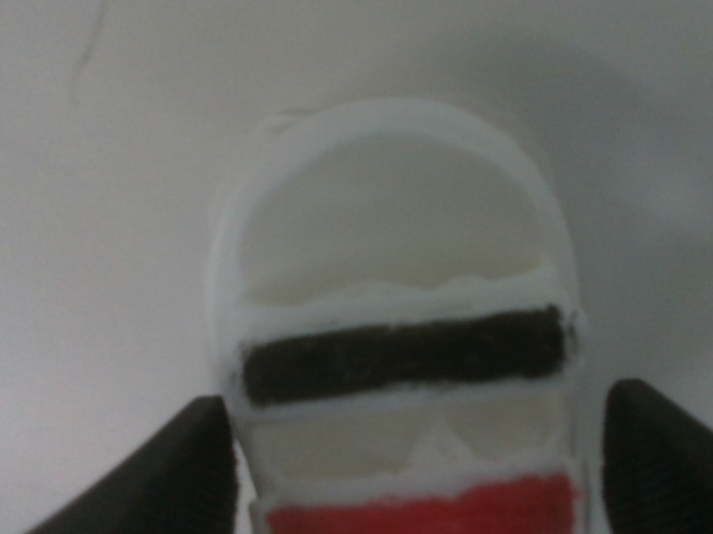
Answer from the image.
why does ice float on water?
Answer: Ice floats because water expands as it freezes, making ice less dense than liquid water.
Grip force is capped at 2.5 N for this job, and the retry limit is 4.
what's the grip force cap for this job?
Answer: The grip force is capped at 2.5 N.
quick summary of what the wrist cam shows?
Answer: A blurry close-up of a whitish, round-topped object with a black band and a red band, on a pale surface with dark gripper fingers on either side.
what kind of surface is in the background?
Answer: Plain pale grey-white surface
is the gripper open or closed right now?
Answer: Open, fingers apart
What depth does the camera see the spot at pixel (395, 249) at, in cm? Reply in plain English.
Answer: The depth is 9.2 centimeters.
depth of pixel (542, 3)
In cm, please. Reply in plain English.
Answer: I'd say 9.8 centimeters.
How far do you reckon the spot at pixel (395, 249) is from pixel (502, 256), in cm? Reply in plain English.
Answer: I'd say 1.4 centimeters.
